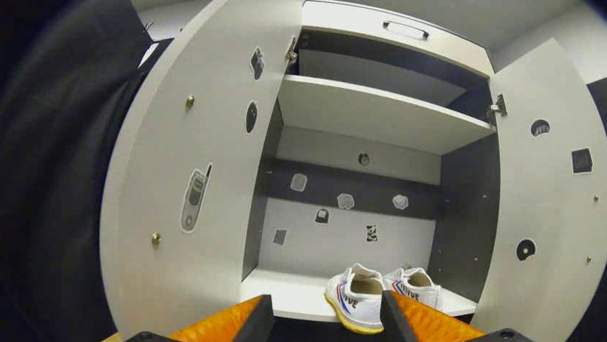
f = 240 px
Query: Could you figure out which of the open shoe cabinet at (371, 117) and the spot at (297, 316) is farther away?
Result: the open shoe cabinet at (371, 117)
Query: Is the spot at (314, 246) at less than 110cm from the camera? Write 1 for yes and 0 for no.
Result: 1
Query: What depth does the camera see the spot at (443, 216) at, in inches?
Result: 23.0in
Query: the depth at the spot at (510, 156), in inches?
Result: 13.4in
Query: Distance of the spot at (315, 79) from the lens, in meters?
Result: 0.449m
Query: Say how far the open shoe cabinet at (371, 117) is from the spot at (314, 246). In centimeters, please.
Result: 42.2cm
